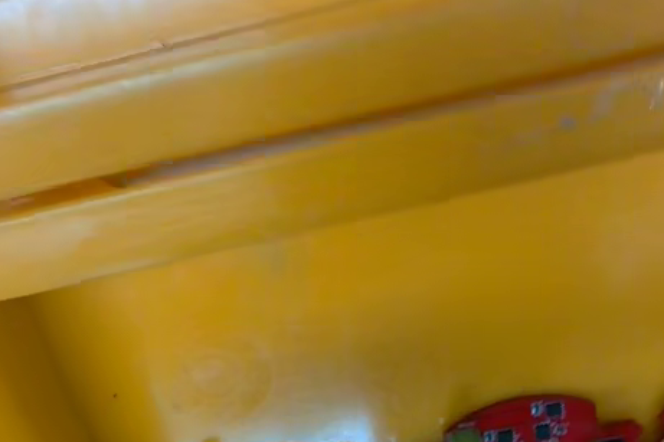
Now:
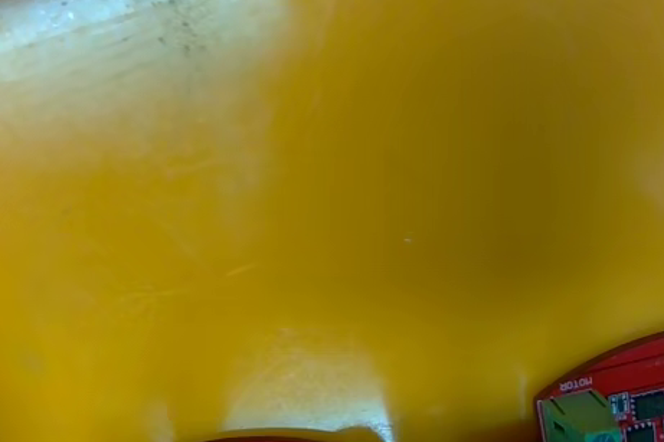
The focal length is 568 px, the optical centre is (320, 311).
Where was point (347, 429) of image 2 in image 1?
out of view
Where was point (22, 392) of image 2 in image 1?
[166, 420]
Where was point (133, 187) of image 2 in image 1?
[241, 322]
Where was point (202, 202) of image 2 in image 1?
[275, 329]
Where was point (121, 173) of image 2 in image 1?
[236, 315]
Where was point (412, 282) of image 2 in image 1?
[379, 370]
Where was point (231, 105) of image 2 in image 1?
[293, 287]
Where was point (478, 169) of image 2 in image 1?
[413, 318]
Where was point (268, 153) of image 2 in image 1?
[310, 308]
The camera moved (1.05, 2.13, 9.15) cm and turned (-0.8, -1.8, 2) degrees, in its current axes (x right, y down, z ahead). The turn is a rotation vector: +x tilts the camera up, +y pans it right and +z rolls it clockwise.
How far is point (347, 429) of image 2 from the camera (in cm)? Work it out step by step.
In image 1: out of view, so can't triangulate
Depth by eye ≈ 11.1 cm
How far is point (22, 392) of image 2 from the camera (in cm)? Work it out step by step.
In image 1: (166, 420)
Lens distortion: small
Corrected for the turn = (166, 420) rotated by (0.8, 1.8, -2) degrees = (189, 416)
Disparity in x = 189 − 22 = 167 px
Pixels from centre = 189 − 320 = -131 px
Depth = (focal length × move right − pixels from centre × move ahead) ÷ disparity = (568 × 1.05 − (-131) × 9.15) ÷ 167 = (596.4 − (-1198.65)) ÷ 167 = 1795.05 ÷ 167 = 10.7 cm
